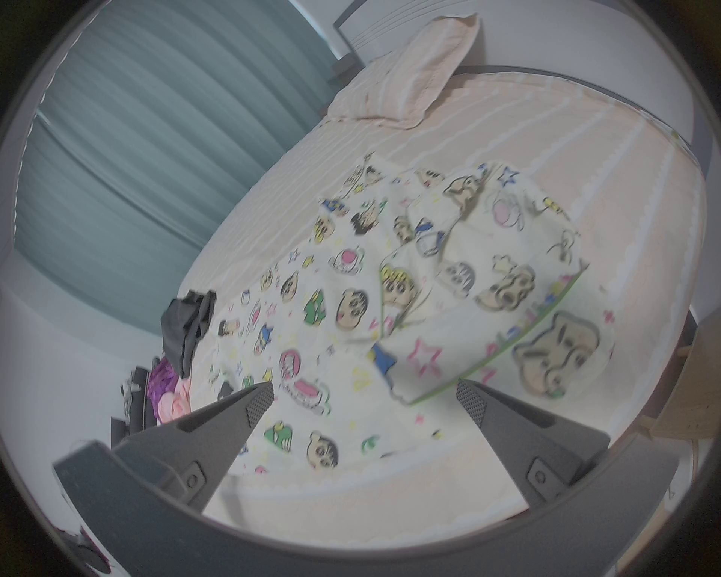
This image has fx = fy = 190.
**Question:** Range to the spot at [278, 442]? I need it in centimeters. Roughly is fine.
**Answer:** 18

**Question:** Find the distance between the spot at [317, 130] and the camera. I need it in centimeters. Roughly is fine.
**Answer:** 78

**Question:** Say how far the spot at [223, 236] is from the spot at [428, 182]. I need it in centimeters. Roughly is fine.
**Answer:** 100

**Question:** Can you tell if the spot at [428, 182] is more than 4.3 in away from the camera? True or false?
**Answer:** True

